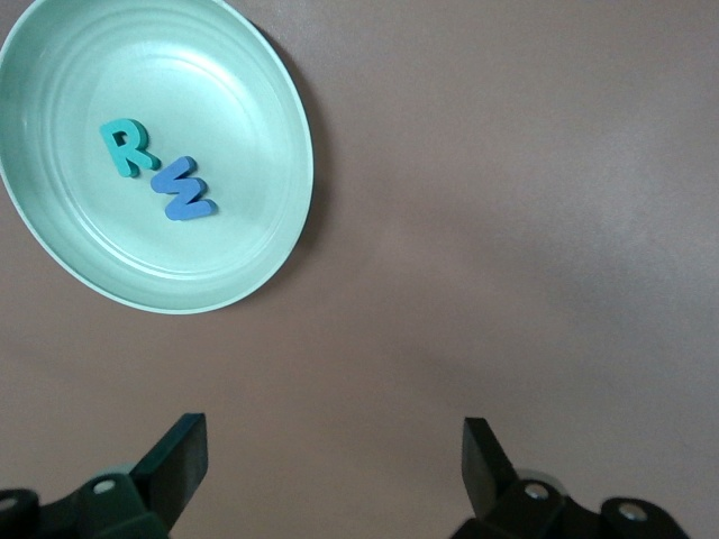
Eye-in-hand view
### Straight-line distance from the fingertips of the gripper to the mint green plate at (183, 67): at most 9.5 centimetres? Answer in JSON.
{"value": false}

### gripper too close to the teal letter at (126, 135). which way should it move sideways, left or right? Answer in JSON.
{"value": "right"}

